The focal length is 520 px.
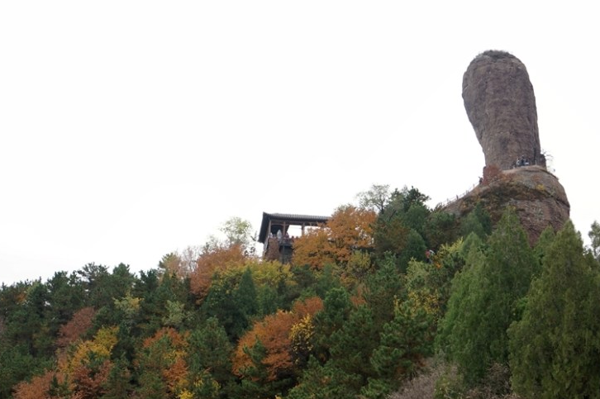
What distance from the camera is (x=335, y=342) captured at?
23.5m

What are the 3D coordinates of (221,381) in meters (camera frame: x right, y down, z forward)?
(-4.14, 9.57, 27.00)

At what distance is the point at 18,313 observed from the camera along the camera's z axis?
1846 inches

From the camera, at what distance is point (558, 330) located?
9.61 metres

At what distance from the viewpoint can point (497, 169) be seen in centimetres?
5179

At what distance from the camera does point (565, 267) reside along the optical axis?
10.1 m

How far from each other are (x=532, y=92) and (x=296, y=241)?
3612cm

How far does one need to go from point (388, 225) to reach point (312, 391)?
23.9 meters

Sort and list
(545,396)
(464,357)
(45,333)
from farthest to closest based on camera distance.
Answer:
(45,333), (464,357), (545,396)

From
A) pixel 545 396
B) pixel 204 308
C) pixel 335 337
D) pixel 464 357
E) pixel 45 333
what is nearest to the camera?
pixel 545 396

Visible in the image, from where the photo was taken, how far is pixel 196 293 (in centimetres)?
4496

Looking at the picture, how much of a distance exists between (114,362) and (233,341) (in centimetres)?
778

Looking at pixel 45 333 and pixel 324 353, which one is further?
pixel 45 333

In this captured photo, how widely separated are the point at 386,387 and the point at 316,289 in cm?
1711

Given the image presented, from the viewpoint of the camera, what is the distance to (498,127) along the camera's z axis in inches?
2341

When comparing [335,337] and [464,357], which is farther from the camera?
[335,337]

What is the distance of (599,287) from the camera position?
31.4ft

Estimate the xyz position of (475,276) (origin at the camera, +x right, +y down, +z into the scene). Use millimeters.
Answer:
(4767, 2094, 13808)

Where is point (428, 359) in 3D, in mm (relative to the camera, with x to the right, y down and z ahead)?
(4606, 5754, 18191)

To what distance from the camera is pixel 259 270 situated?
4421 cm

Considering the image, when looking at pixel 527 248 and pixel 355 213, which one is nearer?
pixel 527 248

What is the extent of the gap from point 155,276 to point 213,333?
20433mm

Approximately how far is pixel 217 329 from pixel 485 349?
2112cm
